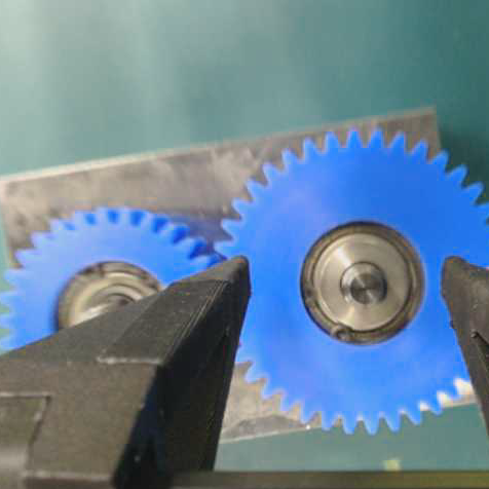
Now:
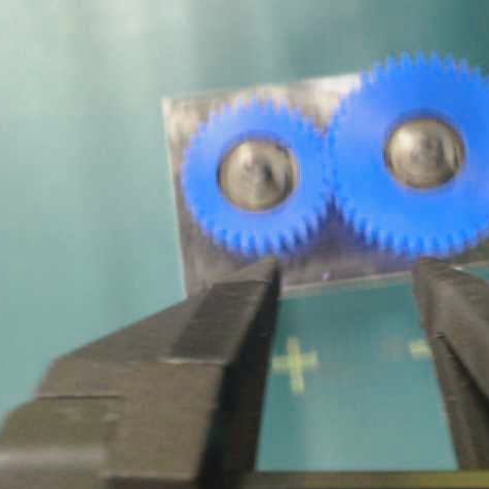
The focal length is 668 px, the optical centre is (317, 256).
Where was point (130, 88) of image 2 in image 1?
out of view
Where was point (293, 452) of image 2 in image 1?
out of view
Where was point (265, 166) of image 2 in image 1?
hidden
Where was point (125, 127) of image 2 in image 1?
out of view
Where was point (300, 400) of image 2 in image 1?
out of view
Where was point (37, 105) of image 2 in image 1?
out of view
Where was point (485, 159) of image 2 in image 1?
hidden
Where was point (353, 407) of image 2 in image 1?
out of view
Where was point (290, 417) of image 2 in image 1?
out of view
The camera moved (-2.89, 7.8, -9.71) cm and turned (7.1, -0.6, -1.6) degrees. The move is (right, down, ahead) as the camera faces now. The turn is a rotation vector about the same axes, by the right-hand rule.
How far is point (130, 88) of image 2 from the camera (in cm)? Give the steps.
Match in image 1: out of view, so can't triangulate
Depth by eye ≈ 34.2 cm
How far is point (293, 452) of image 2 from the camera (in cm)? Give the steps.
Match in image 1: out of view, so can't triangulate
Depth by eye ≈ 33.1 cm
